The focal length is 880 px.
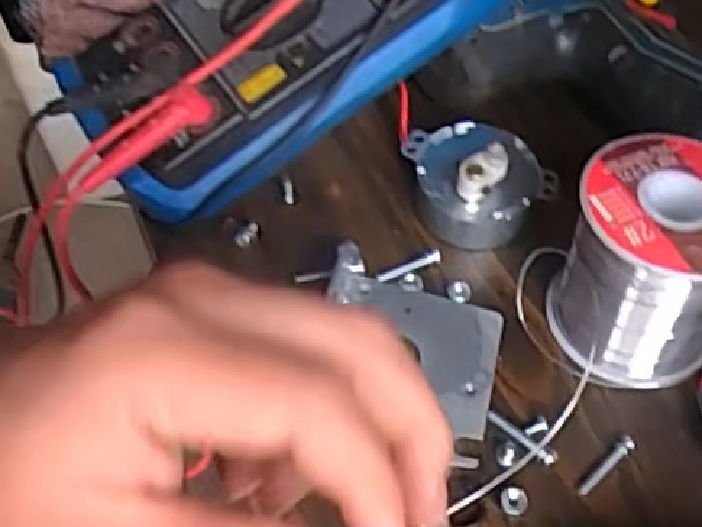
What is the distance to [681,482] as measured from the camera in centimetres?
29.0

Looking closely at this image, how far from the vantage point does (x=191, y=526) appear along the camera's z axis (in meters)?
0.205

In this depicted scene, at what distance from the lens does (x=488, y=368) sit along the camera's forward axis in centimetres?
31.4

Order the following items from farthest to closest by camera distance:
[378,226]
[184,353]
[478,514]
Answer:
[378,226]
[478,514]
[184,353]

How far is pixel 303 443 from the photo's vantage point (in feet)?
0.652

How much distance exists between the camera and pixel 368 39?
1.069 ft

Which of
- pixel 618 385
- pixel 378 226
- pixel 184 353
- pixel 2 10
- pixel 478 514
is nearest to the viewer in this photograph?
pixel 184 353

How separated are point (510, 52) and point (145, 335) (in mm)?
240

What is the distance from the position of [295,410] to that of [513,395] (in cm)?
13.2

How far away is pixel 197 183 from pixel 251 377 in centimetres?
14.5

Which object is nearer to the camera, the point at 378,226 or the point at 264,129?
the point at 264,129

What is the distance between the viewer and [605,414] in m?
0.305

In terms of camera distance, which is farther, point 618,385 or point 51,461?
point 618,385

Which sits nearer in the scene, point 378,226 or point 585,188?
point 585,188

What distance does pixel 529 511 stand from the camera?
0.924ft

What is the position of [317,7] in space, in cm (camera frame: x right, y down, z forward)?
(-1.1, -9.8, 33.8)

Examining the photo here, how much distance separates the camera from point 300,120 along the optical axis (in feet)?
1.084

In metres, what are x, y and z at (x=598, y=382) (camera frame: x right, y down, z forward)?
(0.090, 0.043, 0.311)

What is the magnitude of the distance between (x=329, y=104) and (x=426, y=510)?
169 millimetres

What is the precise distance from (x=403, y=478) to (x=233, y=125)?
0.532 ft

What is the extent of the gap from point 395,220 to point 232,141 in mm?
76

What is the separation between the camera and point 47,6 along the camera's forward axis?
0.403 m

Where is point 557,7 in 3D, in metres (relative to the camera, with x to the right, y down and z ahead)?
(0.093, -0.113, 0.380)
